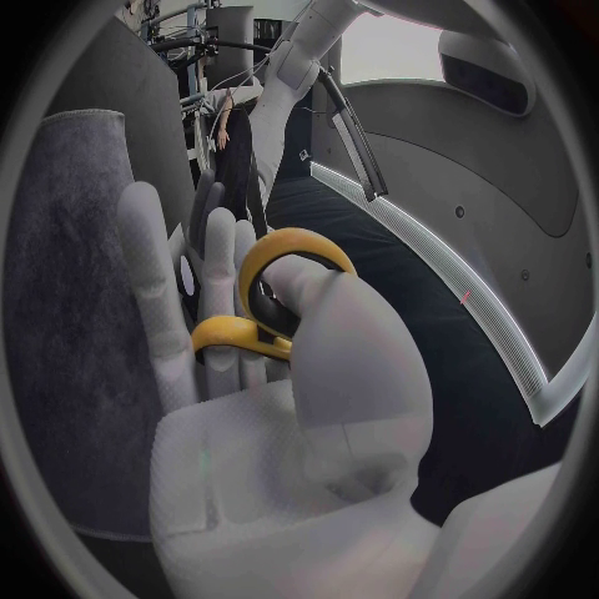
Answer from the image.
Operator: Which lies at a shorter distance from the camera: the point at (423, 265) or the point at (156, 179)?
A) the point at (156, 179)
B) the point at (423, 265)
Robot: A
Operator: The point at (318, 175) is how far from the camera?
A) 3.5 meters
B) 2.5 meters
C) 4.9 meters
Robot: B
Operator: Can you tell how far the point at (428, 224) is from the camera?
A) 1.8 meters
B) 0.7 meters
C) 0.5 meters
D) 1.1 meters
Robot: D
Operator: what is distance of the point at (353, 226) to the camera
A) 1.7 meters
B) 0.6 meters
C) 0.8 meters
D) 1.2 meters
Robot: A
